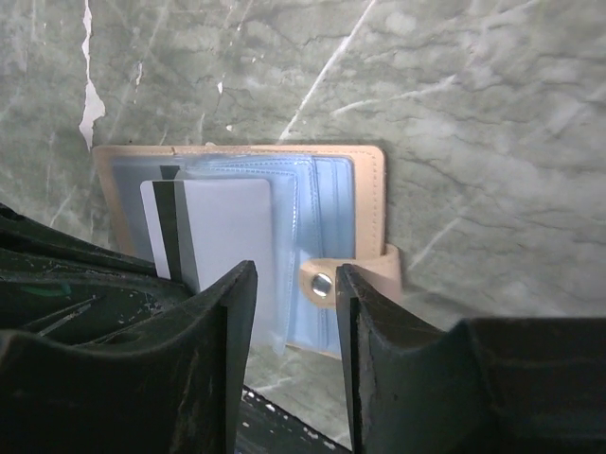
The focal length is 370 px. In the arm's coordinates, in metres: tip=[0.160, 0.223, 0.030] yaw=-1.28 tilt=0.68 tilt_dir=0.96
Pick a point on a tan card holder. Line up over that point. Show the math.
Tan card holder: pixel (377, 259)
Spot straight below the gripper: (318, 251)
Gap right in the image ≈ 0.027 m
Gap up in the image ≈ 0.001 m
Image right, in the arm's axes = (cos(yaw), sin(yaw)) = (cos(-1.28), sin(-1.28)) = (0.287, -0.958)
Image up, in the arm's axes = (-sin(yaw), cos(yaw)) = (0.958, 0.287)
Move = gap right * image right + gap up * image up = 0.027 * (0.287, -0.958) + 0.001 * (0.958, 0.287) = (0.009, -0.026) m
Goal = tip + move = (0.160, 0.223) + (0.009, -0.026) = (0.169, 0.197) m
Distance to move = sqrt(0.009^2 + (-0.026)^2) = 0.028 m
Lined up to begin with (within 0.02 m)? 0.028 >= 0.02, so no
